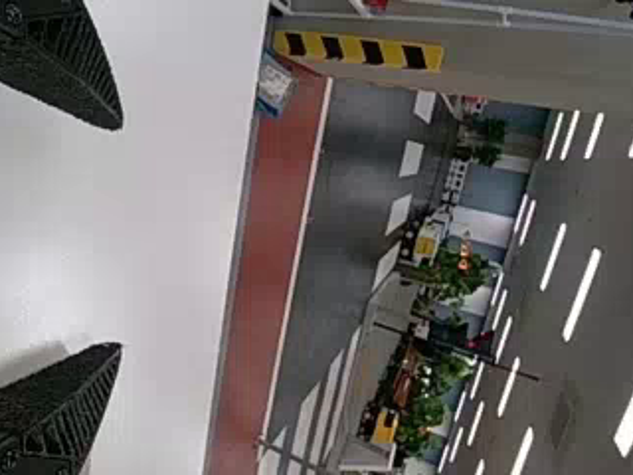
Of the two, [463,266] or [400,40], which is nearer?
[400,40]

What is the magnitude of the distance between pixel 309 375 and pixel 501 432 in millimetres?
5119

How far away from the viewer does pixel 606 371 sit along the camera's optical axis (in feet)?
14.48

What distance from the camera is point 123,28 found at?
0.30 meters

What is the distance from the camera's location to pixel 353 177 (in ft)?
14.07

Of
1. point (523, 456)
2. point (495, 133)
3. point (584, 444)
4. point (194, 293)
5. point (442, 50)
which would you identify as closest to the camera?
point (194, 293)

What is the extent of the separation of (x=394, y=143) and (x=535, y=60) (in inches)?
157.10

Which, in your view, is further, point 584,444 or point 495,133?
point 495,133

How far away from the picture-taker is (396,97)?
5.13 meters

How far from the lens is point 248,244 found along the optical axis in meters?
2.57

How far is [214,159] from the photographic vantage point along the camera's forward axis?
446 millimetres

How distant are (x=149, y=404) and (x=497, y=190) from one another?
14.90 m

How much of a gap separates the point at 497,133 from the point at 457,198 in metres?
2.33

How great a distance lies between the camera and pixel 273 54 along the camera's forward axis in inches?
86.36

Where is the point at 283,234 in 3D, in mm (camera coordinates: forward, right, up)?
(3054, -237, 22)

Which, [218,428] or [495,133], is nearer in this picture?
[218,428]

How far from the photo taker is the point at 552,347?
6.41 meters

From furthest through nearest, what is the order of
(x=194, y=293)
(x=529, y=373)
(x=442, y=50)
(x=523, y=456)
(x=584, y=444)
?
(x=529, y=373)
(x=523, y=456)
(x=584, y=444)
(x=442, y=50)
(x=194, y=293)

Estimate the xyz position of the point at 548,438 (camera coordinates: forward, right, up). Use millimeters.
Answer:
(5444, 2866, -2486)

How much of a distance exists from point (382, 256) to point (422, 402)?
5.70m

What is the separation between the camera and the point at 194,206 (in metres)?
0.44

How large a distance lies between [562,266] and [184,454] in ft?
25.68

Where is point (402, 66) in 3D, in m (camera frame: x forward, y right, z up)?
(1.908, 0.377, 0.757)
